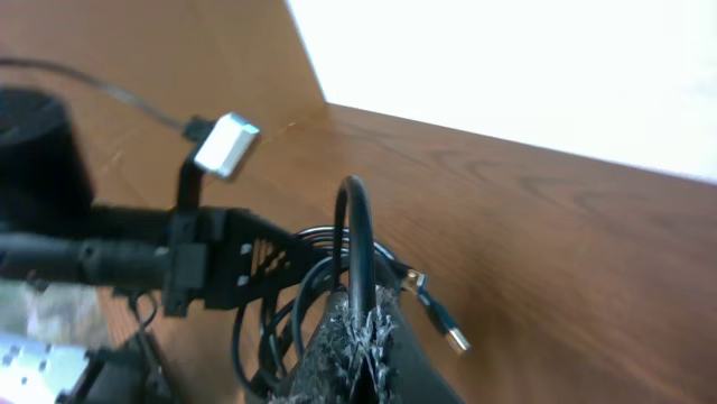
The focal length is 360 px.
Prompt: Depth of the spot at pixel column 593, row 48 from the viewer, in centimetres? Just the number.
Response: 53.4

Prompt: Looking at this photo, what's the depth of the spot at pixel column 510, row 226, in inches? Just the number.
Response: 23.0

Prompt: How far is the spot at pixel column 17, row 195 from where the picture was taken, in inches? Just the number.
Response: 7.4

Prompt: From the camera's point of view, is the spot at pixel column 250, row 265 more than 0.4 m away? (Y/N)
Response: N

